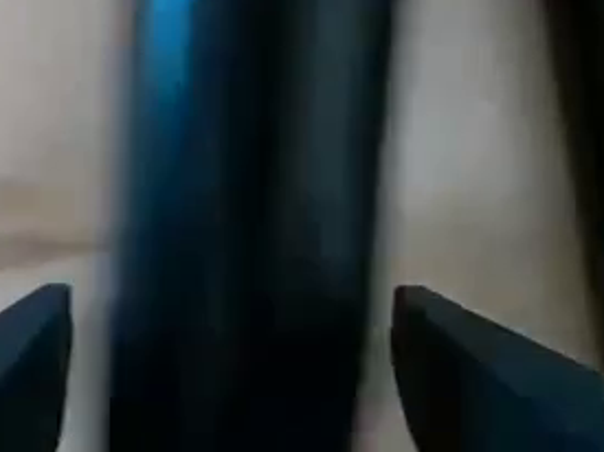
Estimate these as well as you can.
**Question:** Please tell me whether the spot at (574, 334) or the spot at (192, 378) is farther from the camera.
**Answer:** It's the spot at (574, 334).

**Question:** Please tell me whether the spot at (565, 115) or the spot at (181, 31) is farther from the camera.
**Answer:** It's the spot at (565, 115).

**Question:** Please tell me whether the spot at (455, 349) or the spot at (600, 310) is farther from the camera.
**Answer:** It's the spot at (600, 310).

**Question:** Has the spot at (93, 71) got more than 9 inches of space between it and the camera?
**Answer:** nope

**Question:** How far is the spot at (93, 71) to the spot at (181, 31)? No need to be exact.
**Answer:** 1 inch

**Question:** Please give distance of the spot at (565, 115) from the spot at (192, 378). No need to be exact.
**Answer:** Estimated: 3 inches.

